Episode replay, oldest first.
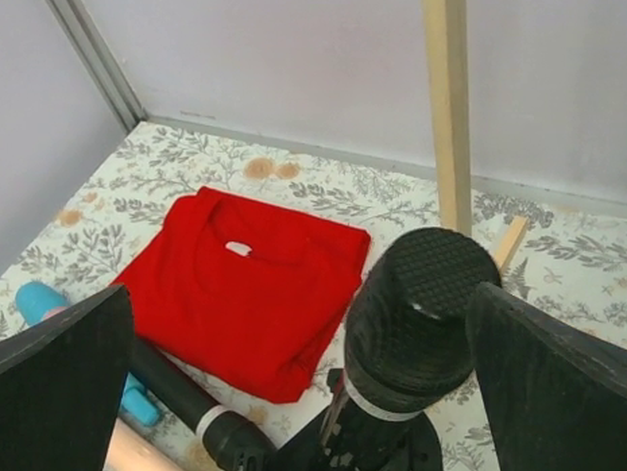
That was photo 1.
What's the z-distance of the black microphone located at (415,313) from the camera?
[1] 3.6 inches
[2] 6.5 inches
2
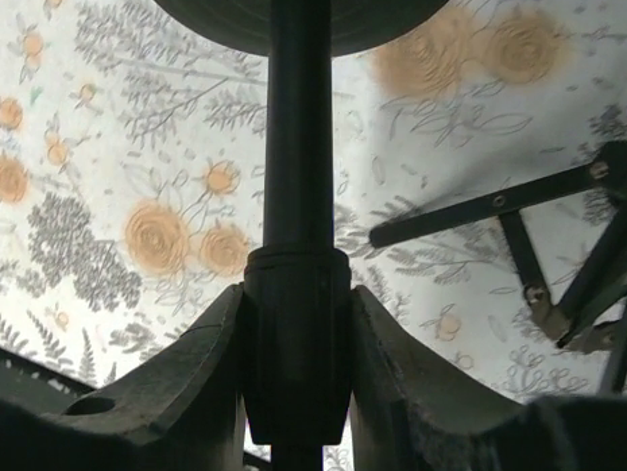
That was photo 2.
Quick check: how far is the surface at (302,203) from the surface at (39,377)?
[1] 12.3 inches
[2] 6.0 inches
1
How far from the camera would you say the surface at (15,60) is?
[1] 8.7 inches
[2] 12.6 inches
2
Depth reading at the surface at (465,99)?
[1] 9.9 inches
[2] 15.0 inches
1
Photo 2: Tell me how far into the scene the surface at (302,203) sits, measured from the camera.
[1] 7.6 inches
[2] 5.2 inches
2
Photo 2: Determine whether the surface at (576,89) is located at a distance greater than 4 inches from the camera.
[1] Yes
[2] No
1
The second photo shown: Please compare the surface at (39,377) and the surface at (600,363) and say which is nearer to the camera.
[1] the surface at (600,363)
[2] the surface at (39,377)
1
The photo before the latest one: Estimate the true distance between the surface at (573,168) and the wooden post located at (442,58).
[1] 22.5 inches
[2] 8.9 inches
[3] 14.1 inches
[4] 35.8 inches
3
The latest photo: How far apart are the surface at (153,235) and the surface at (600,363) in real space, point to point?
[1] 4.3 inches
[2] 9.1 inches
2
